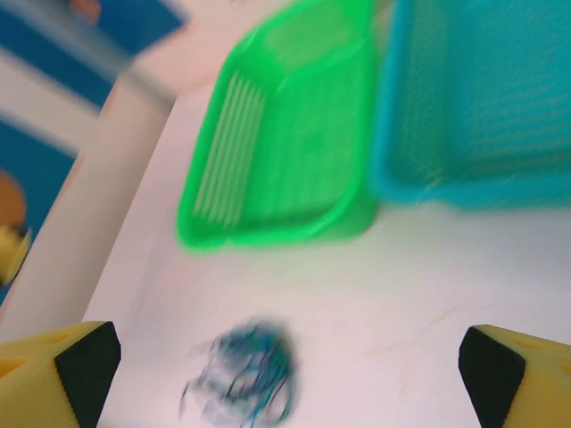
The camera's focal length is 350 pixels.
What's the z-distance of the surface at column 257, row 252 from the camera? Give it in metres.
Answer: 0.47 metres
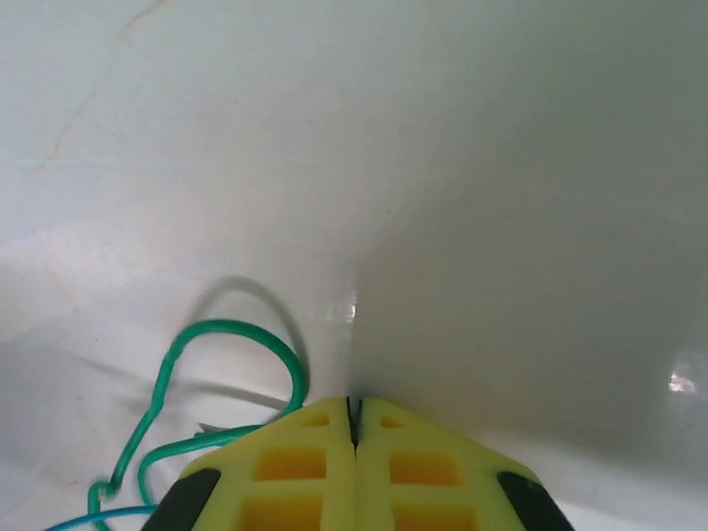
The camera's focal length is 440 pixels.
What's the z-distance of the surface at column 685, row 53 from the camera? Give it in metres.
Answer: 0.05 metres
